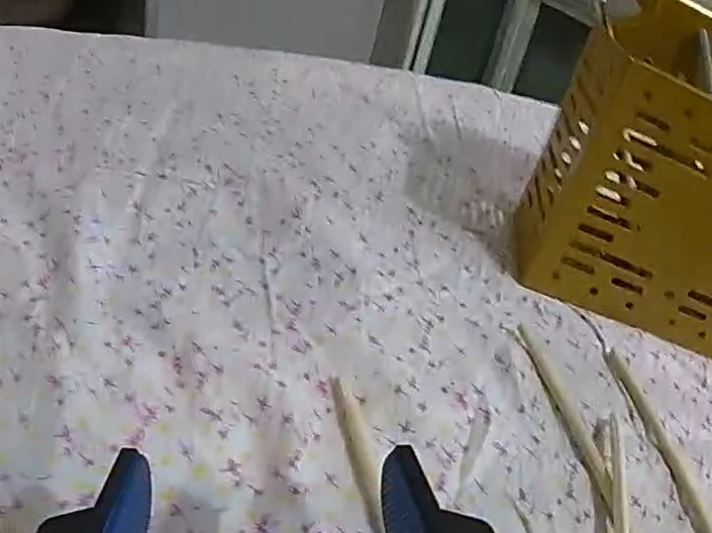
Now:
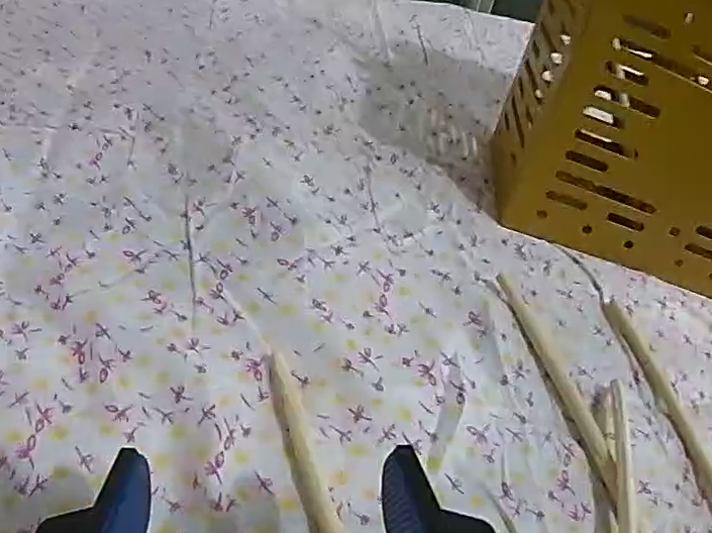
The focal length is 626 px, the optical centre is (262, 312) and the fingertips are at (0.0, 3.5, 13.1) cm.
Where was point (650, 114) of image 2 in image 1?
[652, 194]
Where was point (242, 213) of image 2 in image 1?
[310, 261]
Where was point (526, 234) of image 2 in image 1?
[541, 293]
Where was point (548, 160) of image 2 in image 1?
[564, 230]
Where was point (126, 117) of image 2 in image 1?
[207, 172]
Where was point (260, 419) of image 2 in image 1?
[327, 427]
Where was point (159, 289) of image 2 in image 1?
[242, 319]
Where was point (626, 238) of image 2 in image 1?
[627, 300]
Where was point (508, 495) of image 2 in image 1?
[524, 498]
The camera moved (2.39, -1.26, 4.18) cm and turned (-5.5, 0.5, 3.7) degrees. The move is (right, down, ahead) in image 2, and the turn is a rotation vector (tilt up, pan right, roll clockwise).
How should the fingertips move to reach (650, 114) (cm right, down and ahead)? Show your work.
Match in image 1: (652, 194)
Lens distortion: too large to triangulate
Depth by eye ≈ 20.0 cm
Right of the camera ≈ 15.1 cm
Down from the camera ≈ -7.7 cm
Offset = (right, down, depth) − fingertips = (15.1, -7.7, 20.0) − (0.0, 3.5, 13.1) = (15.1, -11.2, 6.9) cm
Between the fingers? no
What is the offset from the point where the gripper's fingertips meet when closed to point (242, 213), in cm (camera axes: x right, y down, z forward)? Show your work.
Match in image 1: (310, 261)
Lens distortion: small
Corrected for the turn = (310, 261) rotated by (5.5, -0.5, -3.7) degrees = (300, 197)
Shift in x = 300 − 242 = 58 px
Pixels from centre = 300 − 262 = 38 px
Depth = (focal length × move right − pixels from centre × move ahead) ÷ shift = (626 × 2.39 − 38 × 4.18) ÷ 58 = (1496.14 − 158.84) ÷ 58 = 1337.3 ÷ 58 = 23.1 cm
Right of the camera = (x − centre x) × depth ÷ focal length = (242 − 262) × 23.1 ÷ 626 = -0.7 cm
Down from the camera = (y − centre y) × depth ÷ focal length = (213 − 312) × 23.1 ÷ 626 = -3.7 cm
Offset = (right, down, depth) − fingertips = (-0.7, -3.7, 23.1) − (0.0, 3.5, 13.1) = (-0.7, -7.2, 10.0) cm
Between the fingers? no
